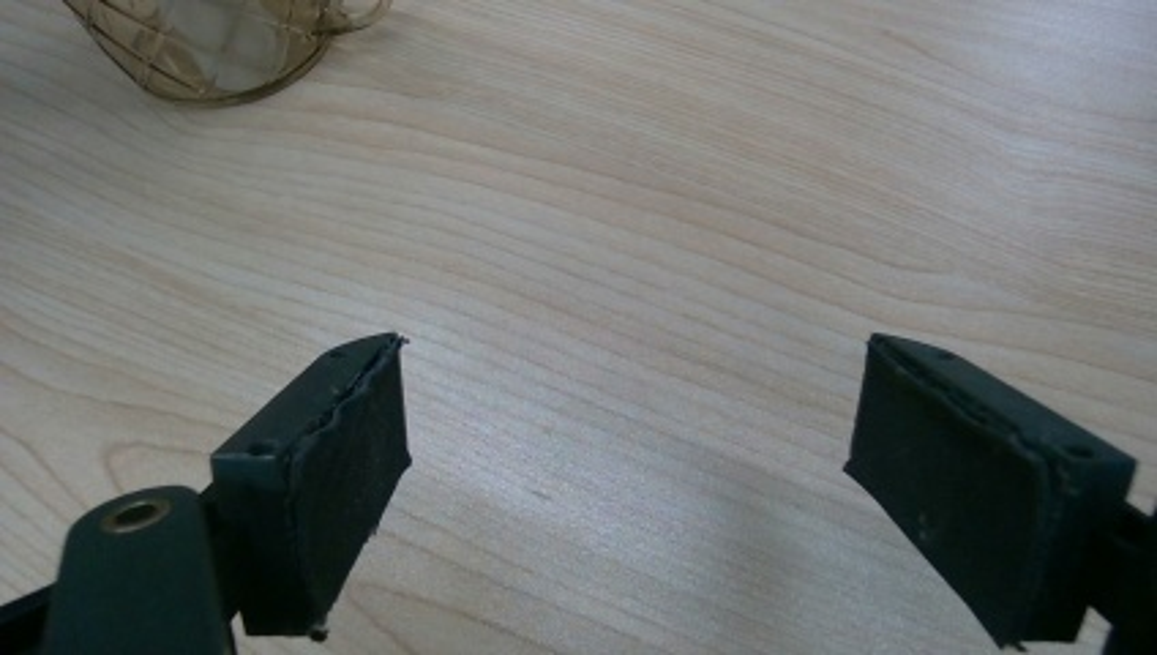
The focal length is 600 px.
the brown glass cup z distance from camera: 17.1 cm
